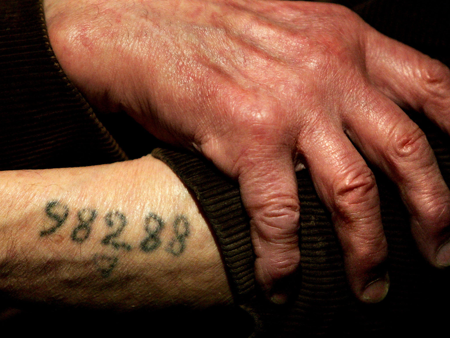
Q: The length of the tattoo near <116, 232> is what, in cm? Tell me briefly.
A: The object referred to as the tattoo near <116, 232> is roughly 6.0 cm long.
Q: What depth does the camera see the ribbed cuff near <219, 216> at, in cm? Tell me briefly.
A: The camera is separated from the ribbed cuff near <219, 216> by 22.7 cm.
